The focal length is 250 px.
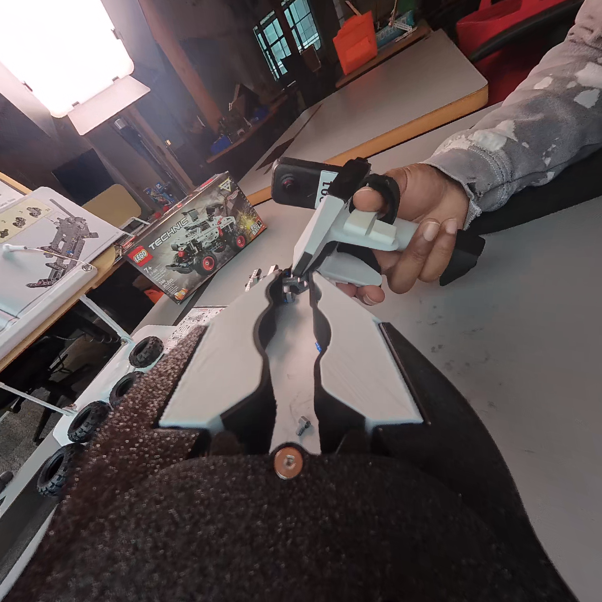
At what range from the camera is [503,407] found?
0.169 metres

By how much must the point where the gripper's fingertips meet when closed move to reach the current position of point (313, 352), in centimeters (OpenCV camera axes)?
(1.3, 7.1, 12.6)

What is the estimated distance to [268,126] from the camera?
11.260 ft

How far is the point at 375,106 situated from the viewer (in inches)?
29.73

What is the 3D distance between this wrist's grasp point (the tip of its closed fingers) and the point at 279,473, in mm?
113

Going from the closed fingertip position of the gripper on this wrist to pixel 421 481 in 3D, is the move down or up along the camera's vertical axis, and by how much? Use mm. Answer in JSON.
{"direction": "down", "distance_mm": 50}

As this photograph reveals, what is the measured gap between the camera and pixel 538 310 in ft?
0.650

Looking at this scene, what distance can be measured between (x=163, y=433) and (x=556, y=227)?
1.122ft

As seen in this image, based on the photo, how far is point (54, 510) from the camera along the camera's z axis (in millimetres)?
304

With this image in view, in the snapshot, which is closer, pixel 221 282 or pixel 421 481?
pixel 421 481

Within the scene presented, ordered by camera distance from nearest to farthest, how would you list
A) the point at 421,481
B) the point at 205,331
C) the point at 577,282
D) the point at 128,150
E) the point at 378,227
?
the point at 421,481 < the point at 205,331 < the point at 378,227 < the point at 577,282 < the point at 128,150

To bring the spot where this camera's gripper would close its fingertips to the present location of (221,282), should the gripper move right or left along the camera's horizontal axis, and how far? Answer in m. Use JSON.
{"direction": "left", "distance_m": 0.164}

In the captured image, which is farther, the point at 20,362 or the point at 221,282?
the point at 20,362

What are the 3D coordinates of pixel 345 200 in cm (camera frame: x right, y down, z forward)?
(2.9, -6.7, 16.9)

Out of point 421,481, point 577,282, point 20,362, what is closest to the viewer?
point 421,481

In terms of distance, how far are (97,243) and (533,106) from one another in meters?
0.577

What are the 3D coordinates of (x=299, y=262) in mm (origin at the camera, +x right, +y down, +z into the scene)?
(-1, -22, 146)

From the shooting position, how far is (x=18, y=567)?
10.66 inches

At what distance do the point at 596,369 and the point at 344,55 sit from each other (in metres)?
2.836

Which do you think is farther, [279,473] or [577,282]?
[577,282]

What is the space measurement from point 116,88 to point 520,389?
33.55 inches

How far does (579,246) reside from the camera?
0.215 metres

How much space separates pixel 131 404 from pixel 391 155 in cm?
62.1

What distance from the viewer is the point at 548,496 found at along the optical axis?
5.29 inches

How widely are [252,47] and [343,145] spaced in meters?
5.284

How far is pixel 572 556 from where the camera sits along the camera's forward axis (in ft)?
0.390

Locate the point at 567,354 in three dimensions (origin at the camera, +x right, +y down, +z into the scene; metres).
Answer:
(0.180, 0.036, 0.171)
